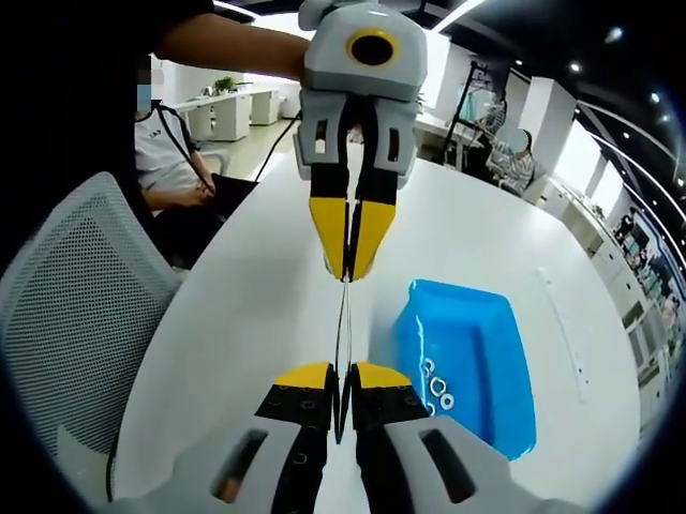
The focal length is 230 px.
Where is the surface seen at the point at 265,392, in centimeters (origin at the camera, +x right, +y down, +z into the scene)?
(-6.4, 10.5, 15.4)

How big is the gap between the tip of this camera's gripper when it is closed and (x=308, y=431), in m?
0.074

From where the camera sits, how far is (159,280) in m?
0.185

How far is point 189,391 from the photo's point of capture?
0.135m

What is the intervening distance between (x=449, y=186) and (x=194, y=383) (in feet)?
2.104

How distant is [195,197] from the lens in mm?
638

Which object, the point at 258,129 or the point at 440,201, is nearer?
the point at 440,201

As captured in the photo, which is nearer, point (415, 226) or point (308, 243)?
point (308, 243)

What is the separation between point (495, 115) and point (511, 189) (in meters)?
0.677

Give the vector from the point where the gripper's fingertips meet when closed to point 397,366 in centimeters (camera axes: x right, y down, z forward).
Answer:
(4.5, 3.4, 6.3)

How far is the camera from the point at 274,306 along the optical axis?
0.214 m

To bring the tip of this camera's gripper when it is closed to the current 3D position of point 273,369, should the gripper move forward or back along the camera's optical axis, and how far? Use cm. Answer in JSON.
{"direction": "forward", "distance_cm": 4.4}

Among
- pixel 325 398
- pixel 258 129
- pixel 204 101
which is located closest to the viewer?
pixel 325 398

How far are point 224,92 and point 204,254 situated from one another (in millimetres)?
3724

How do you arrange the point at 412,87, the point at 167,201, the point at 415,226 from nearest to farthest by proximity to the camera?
the point at 412,87
the point at 415,226
the point at 167,201

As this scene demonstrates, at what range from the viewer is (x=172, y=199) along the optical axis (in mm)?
579

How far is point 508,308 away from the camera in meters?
0.190

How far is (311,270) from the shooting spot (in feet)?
0.837

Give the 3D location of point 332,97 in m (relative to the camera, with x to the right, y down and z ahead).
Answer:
(-0.008, -0.110, 0.123)

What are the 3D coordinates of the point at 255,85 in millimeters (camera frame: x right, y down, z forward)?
(-1633, -3282, 2998)

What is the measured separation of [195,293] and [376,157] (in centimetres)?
21.7

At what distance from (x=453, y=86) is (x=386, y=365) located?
4.389 meters

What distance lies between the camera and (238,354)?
0.563 feet

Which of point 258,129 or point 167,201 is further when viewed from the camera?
point 258,129

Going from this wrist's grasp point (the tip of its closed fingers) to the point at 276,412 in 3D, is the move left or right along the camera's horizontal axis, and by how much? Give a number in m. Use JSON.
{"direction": "left", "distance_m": 0.027}

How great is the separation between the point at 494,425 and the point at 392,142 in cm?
25.9

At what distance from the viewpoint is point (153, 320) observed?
0.177 meters
